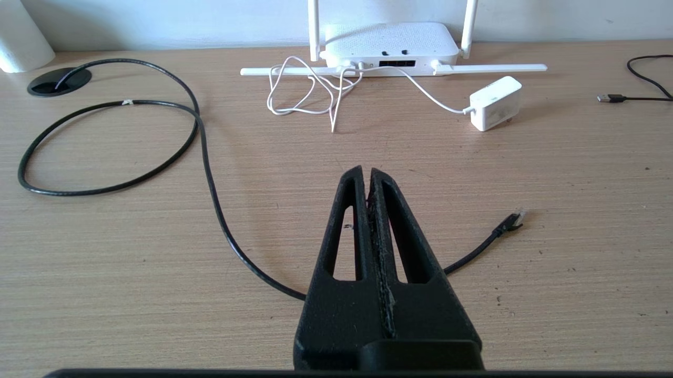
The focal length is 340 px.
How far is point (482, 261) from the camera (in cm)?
31.2
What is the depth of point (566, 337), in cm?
26.6
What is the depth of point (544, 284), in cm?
29.6
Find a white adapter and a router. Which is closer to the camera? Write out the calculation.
White adapter: pixel (496, 102), depth ≈ 41.0 cm
Router: pixel (390, 44), depth ≈ 50.9 cm
Compare the depths: 41.0 < 50.9
Closer to the camera: white adapter
